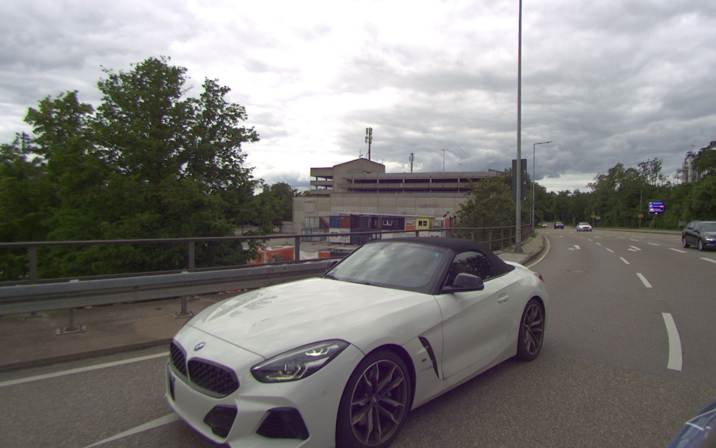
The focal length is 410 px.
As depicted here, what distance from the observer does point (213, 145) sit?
731 inches

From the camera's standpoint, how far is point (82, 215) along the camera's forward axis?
19.1m

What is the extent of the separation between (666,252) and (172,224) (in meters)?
20.9

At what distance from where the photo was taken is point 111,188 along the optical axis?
15451 mm

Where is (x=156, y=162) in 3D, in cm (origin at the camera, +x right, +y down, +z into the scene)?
(-828, -244, 1720)

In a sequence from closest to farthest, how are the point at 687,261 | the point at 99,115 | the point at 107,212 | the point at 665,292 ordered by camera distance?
1. the point at 665,292
2. the point at 687,261
3. the point at 99,115
4. the point at 107,212

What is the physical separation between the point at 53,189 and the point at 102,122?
6.35 meters

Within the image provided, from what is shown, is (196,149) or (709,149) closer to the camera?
(196,149)

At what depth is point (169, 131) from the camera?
17016 millimetres

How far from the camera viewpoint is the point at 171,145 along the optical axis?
18.4m

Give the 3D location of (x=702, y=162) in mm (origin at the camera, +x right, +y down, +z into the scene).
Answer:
(49646, -8559, 58107)

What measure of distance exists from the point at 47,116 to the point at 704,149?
77957mm

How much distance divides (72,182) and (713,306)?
62.2ft

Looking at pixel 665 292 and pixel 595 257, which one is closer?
pixel 665 292

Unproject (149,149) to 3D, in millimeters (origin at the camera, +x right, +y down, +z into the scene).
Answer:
(-7946, -2724, 15893)

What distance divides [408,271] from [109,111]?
54.7ft

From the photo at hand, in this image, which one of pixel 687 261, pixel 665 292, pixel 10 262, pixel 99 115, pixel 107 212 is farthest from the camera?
pixel 10 262

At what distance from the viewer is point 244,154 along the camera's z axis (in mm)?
19029

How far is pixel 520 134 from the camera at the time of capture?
1708 cm

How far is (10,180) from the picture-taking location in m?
19.4

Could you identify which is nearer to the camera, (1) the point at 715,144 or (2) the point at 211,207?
(2) the point at 211,207

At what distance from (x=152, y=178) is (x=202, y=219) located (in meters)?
3.59

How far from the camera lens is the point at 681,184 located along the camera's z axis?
74558 millimetres
